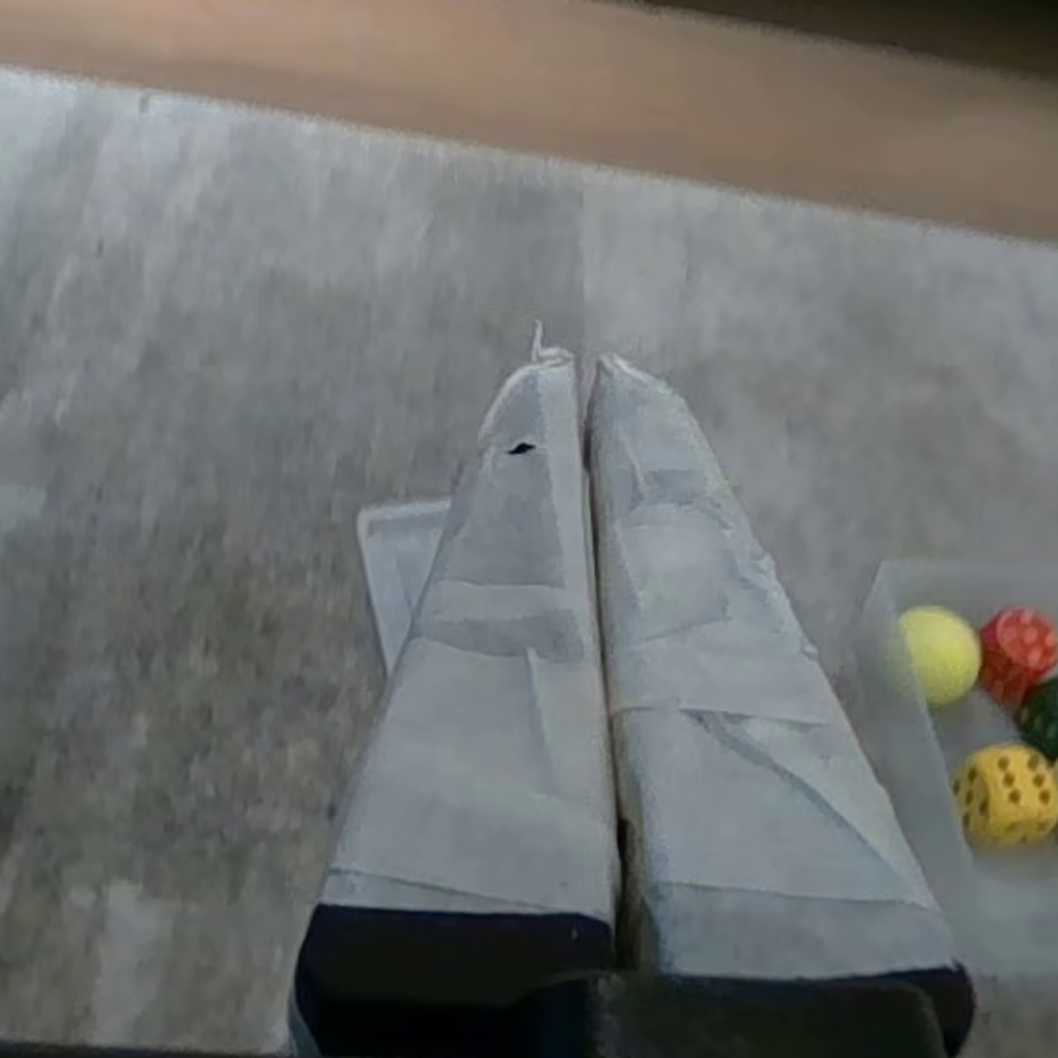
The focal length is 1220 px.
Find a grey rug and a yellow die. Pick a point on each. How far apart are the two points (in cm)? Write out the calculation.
Grey rug: at (34, 334), depth ≈ 95.5 cm
Yellow die: at (1010, 803), depth ≈ 76.4 cm
Offset across the image ≈ 75.1 cm
Depth offset = 95.5 - 76.4 = 19.1 cm
Total distance = sqrt(offset across the image^2 + depth offset^2) = sqrt(75.1^2 + 19.1^2) = 77.5 cm
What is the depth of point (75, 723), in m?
0.765
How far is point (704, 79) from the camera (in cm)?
130.5
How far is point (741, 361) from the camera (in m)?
1.045
